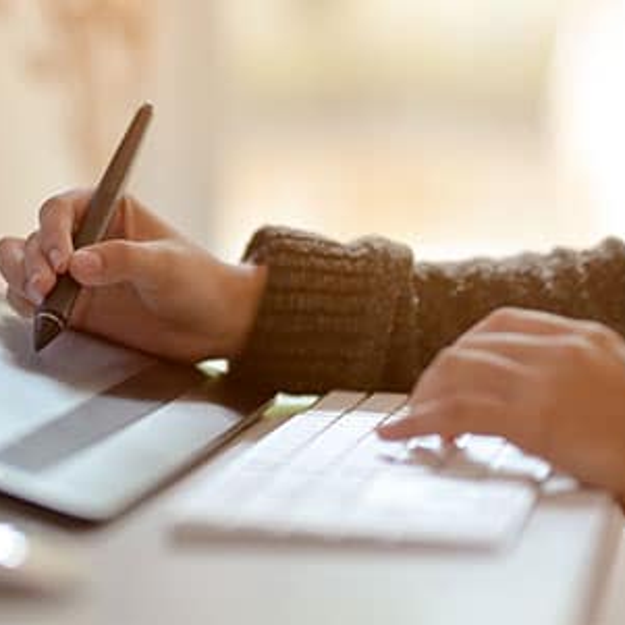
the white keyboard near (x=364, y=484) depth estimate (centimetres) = 125
